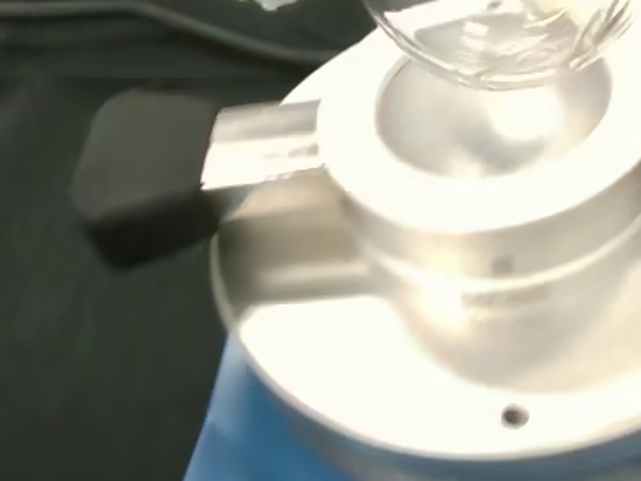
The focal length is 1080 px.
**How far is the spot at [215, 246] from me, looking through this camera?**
26.0 centimetres

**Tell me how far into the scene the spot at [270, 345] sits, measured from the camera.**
24.0 centimetres

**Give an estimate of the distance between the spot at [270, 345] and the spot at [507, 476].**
6.0 centimetres

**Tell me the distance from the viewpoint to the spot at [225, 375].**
27.7 centimetres

